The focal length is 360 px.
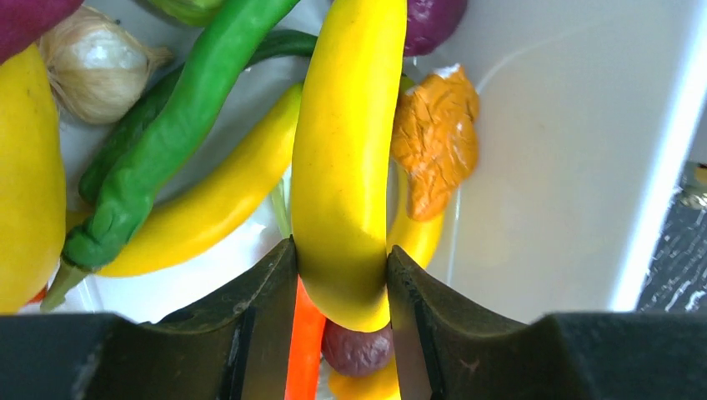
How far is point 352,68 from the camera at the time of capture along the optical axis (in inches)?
4.68

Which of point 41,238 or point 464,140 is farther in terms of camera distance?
point 464,140

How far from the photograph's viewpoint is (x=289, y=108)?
19.3cm

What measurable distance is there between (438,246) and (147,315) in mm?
205

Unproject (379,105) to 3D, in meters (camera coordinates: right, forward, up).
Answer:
(0.011, 0.122, 0.033)

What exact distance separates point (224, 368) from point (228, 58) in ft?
0.421

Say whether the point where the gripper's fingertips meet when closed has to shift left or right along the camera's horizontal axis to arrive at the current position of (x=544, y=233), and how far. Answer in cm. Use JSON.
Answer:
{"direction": "right", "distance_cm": 10.6}

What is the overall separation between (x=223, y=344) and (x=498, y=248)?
0.198m

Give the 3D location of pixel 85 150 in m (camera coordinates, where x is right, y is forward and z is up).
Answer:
(-0.137, 0.186, 0.028)

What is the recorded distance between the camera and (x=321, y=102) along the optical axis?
0.398 ft

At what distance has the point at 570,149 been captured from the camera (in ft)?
0.553

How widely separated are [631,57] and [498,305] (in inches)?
6.04

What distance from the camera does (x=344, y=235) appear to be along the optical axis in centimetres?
12.4

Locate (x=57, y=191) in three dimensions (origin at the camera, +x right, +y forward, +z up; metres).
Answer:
(-0.110, 0.135, 0.005)

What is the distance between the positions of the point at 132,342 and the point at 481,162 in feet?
0.709

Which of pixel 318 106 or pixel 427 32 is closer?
pixel 318 106

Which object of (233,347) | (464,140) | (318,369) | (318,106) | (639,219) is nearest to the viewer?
(233,347)

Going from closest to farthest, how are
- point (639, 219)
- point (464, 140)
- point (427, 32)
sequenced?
point (639, 219) → point (427, 32) → point (464, 140)

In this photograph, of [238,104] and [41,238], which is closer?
[41,238]

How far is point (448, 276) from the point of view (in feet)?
0.888

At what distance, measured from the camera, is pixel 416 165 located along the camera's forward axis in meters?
0.199

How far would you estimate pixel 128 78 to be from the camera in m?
0.154

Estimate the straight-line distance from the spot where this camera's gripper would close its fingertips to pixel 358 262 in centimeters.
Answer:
2.3

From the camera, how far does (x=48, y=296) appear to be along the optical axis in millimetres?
168

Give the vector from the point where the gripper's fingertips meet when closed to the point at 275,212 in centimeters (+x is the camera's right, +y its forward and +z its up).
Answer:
(-4.2, 7.3, 1.3)

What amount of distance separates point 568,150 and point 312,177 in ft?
0.415

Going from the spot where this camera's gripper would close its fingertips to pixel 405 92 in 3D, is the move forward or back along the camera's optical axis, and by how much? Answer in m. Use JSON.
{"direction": "forward", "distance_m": 0.048}
